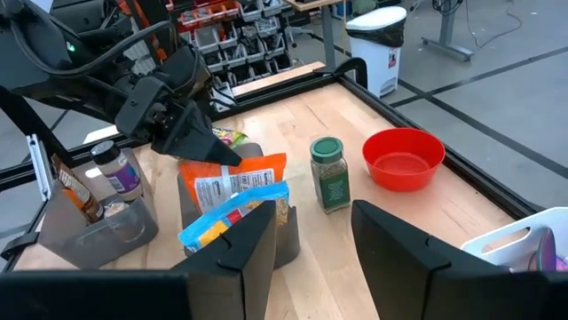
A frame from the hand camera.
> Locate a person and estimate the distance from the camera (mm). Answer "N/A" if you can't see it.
N/A
> Is the grey bin @ x=284, y=233 less than 500 millimetres out from the lens? Return a boolean. Answer "N/A" if you can't see it.
true
